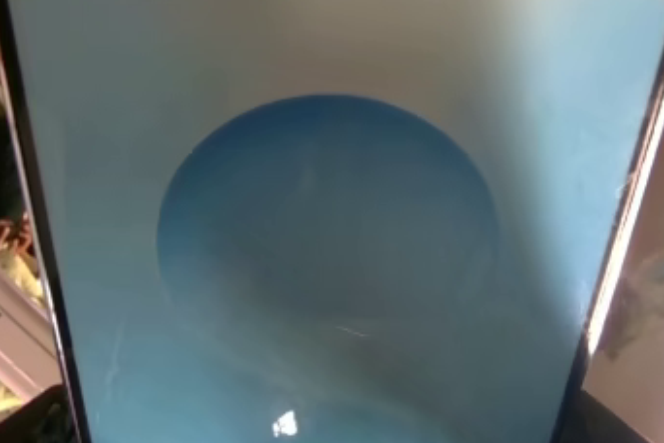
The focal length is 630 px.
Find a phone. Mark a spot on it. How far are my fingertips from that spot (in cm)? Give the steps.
Where the fingertips would meet: pixel (311, 416), depth ~ 9.5 cm
Phone: pixel (340, 37), depth ~ 6.7 cm
Forward = object depth - fingertip depth = 6.7 - 9.5 = -2.8 cm
Right of the fingertips ~ 0.3 cm
Down from the fingertips ~ -5.0 cm
Straight-line distance = sqrt(forward**2 + right**2 + down**2) = sqrt((-2.8)**2 + 0.3**2 + (-5.0)**2) = 5.7 cm
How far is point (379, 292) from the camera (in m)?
0.079
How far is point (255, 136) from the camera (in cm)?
7.1
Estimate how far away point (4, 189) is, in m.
1.748
